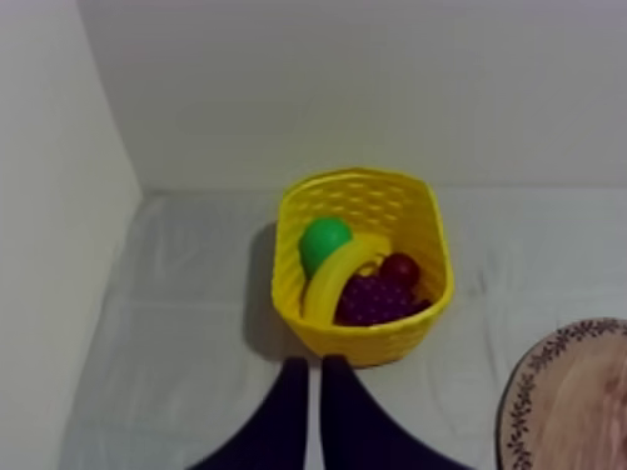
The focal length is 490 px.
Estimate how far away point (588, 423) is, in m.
0.451
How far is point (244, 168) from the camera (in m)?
0.768
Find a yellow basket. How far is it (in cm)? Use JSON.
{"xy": [383, 201], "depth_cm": 65.1}
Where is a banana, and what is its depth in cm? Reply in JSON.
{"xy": [359, 251], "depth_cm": 59.2}
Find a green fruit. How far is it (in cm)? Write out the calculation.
Position in the image: (327, 234)
Opposite edges: (301, 258), (342, 220)
Apparent size = √((342 - 301)² + (258 - 220)²) = 56 px
Actual size ≈ 7.2 cm
Depth = focal length · actual size / apparent size = 490 · 7.2 / 56 = 63.0 cm
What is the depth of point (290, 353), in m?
0.572
